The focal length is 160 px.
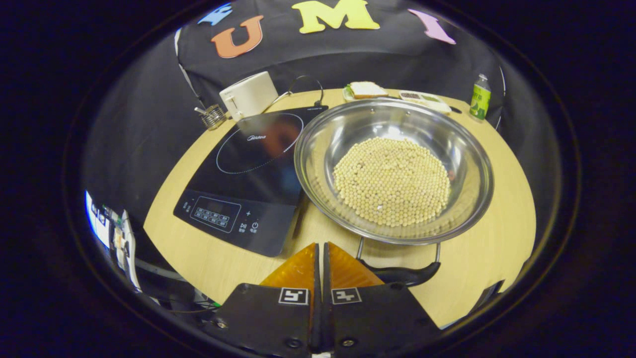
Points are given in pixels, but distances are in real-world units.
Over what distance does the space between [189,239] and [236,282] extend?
161mm

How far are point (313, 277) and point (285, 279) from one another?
0.060ft

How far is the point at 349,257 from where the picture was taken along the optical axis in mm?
112

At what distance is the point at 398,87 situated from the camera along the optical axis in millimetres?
565

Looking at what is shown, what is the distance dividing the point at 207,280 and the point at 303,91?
854 mm

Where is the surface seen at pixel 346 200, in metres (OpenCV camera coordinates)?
(0.037, 0.027, 0.218)

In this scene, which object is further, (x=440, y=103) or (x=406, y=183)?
(x=440, y=103)

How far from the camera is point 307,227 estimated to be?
0.221 meters

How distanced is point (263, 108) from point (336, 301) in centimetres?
61.6

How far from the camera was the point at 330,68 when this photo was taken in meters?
0.555

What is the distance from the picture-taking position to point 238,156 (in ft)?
0.902

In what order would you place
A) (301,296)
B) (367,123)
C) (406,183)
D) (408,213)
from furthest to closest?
(367,123), (406,183), (408,213), (301,296)

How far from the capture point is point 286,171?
226 millimetres

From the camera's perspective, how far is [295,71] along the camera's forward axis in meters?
0.571

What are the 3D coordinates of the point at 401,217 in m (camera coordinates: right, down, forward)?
(0.110, 0.052, 0.189)

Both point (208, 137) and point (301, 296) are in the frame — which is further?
point (208, 137)

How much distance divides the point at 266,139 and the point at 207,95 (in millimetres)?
795

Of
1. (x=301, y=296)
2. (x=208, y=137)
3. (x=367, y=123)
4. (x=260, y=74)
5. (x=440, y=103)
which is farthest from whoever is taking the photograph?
(x=208, y=137)

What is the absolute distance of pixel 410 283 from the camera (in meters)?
0.100

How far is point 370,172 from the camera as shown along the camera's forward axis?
241mm

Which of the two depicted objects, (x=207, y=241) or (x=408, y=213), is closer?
(x=408, y=213)

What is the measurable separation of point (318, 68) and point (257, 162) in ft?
2.122

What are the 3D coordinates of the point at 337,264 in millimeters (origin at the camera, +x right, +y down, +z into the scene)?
(14, 68, 104)
